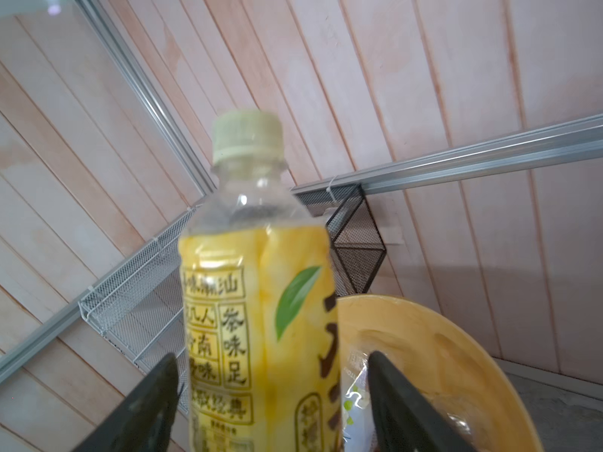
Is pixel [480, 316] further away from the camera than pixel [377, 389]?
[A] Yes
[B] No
A

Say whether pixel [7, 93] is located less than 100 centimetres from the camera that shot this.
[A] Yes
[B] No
A

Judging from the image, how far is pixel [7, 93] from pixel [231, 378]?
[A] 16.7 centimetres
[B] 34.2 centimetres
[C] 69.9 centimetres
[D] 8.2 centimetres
C

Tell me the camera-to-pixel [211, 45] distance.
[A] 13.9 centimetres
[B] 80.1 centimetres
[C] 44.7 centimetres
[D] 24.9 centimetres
C

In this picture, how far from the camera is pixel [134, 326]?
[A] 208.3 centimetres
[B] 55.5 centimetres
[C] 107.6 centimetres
B

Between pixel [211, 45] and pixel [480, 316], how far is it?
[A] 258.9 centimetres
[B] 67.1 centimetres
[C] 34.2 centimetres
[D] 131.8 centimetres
B

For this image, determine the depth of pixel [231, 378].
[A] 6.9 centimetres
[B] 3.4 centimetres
A

